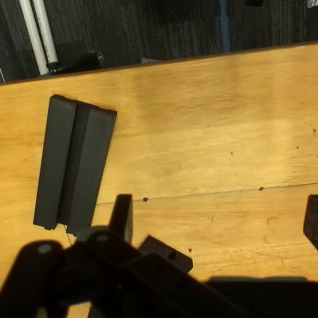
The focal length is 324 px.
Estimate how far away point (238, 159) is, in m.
0.340
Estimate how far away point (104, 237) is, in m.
0.113
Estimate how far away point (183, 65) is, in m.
0.303
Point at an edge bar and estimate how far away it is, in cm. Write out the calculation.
Position in the image: (76, 165)
Edges: (41, 159), (102, 174)
Size in pixels = sqrt((102 - 41)**2 + (174 - 159)**2) = 63 px
Real size ~ 6.4 cm
Distance = focal length * real size / size in pixels = 324 * 6.4 / 63 = 32.9 cm
